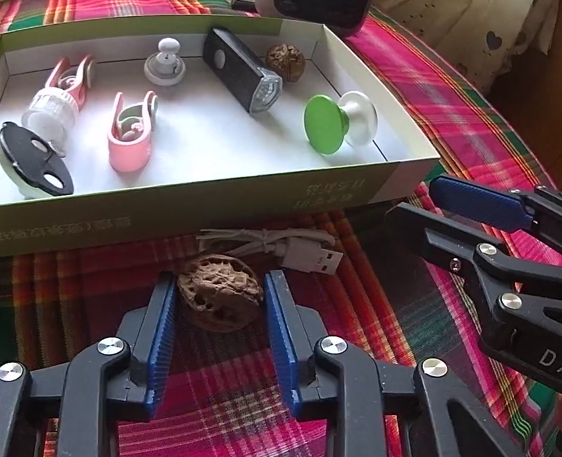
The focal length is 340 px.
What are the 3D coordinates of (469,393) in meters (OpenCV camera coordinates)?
(0.046, 0.039, 0.065)

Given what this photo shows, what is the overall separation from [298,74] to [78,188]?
0.526 ft

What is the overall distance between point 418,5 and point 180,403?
817 mm

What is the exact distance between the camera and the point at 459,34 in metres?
0.672

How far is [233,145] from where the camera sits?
0.176m

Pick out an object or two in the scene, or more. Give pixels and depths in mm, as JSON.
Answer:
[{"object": "box", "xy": [164, 206], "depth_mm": 115}, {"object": "walnut", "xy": [219, 299], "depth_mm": 105}]

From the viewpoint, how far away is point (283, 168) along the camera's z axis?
177mm

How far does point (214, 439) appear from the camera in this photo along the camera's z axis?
0.102m

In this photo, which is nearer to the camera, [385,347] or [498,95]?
[385,347]

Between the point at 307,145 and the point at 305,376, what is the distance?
5.66 inches

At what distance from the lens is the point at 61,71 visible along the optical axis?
6.00 inches

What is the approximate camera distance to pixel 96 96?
167 millimetres

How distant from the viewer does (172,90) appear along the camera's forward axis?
188mm

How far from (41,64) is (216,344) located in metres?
0.203

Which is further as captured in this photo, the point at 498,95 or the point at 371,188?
the point at 498,95

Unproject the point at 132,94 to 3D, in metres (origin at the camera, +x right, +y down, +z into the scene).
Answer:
(-0.087, -0.079, 0.176)

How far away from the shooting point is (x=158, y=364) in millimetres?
77

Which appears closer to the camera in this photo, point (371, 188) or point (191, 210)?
point (191, 210)
